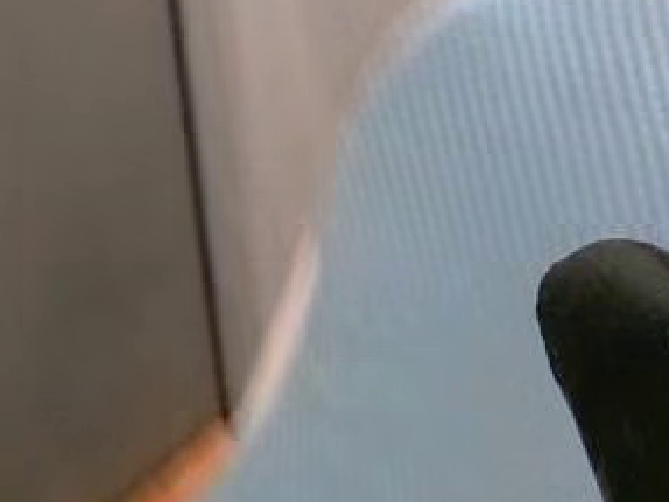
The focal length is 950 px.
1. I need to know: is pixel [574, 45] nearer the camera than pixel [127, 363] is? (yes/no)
Yes.
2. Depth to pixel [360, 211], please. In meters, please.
0.427 m.
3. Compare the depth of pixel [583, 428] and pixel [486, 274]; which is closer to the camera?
Pixel [583, 428].
